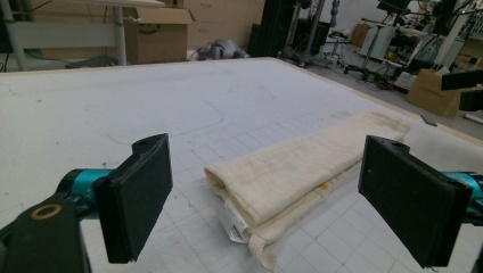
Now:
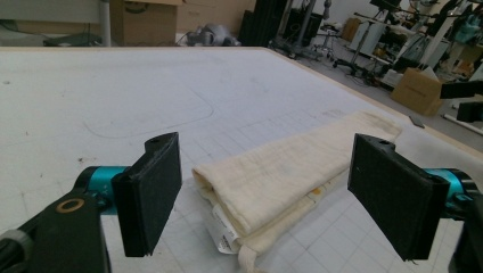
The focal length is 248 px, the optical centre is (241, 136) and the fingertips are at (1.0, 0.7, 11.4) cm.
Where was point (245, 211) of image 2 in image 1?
[254, 203]
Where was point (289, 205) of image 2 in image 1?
[297, 198]
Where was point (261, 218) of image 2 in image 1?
[269, 210]
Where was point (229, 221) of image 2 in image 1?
[239, 213]
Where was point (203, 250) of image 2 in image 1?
[216, 240]
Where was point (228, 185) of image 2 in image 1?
[237, 181]
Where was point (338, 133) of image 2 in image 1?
[345, 132]
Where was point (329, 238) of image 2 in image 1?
[337, 229]
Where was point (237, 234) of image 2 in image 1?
[247, 224]
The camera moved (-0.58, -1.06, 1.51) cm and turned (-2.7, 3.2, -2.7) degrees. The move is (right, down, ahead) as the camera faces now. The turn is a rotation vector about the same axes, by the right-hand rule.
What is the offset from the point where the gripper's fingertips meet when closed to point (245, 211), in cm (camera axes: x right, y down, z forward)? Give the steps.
Same point in image 1: (254, 203)
Lens distortion: small
With the camera's turn undone = (254, 203) rotated by (2.7, -3.2, 2.7) degrees = (237, 191)
Shift in y = 191 − 211 = -20 px
Pixels from centre = 191 − 136 = 55 px
Depth = (focal length × move down − pixels from centre × move ahead) / shift = (248 × (-1.06) − 55 × 1.51) / (-20) = (-262.88 − 83.05) / (-20) = -345.93 / (-20) = 17.3 cm
Right of the camera = (x − centre x) × depth / focal length = (245 − 241) × 17.3 / 248 = 0.3 cm
Down from the camera = (y − centre y) × depth / focal length = (211 − 136) × 17.3 / 248 = 5.2 cm
Offset = (right, down, depth) − fingertips = (0.3, 5.2, 17.3) − (1.0, 0.7, 11.4) = (-0.7, 4.5, 5.9) cm
Between the fingers? no
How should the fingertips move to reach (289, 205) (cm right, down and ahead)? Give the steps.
Same point in image 1: (297, 198)
Lens distortion: small
With the camera's turn undone = (297, 198) rotated by (2.7, -3.2, 2.7) degrees = (279, 187)
Shift in y = 187 − 205 = -18 px
Pixels from centre = 187 − 136 = 51 px
Depth = (focal length × move down − pixels from centre × move ahead) / shift = (248 × (-1.06) − 51 × 1.51) / (-18) = (-262.88 − 77.01) / (-18) = -339.89 / (-18) = 18.9 cm
Right of the camera = (x − centre x) × depth / focal length = (289 − 241) × 18.9 / 248 = 3.7 cm
Down from the camera = (y − centre y) × depth / focal length = (205 − 136) × 18.9 / 248 = 5.3 cm
Offset = (right, down, depth) − fingertips = (3.7, 5.3, 18.9) − (1.0, 0.7, 11.4) = (2.7, 4.6, 7.5) cm
Between the fingers? no
